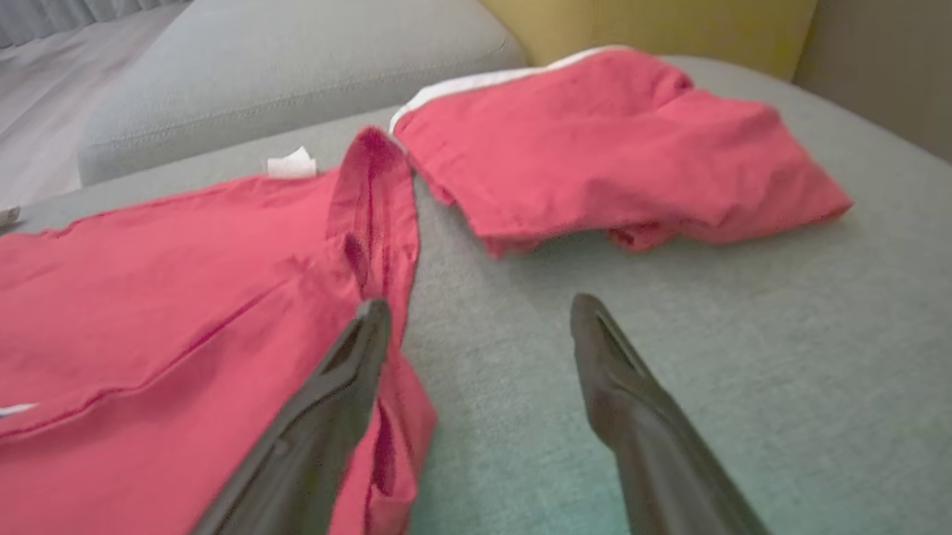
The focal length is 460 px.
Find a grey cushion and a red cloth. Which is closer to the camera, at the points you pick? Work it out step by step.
Grey cushion: pixel (335, 22), depth ≈ 58.2 cm
Red cloth: pixel (590, 146), depth ≈ 19.9 cm
Comparison: 19.9 < 58.2
Closer to the camera: red cloth
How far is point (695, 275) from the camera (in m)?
0.185
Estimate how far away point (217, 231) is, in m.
0.228
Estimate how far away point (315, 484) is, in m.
0.070
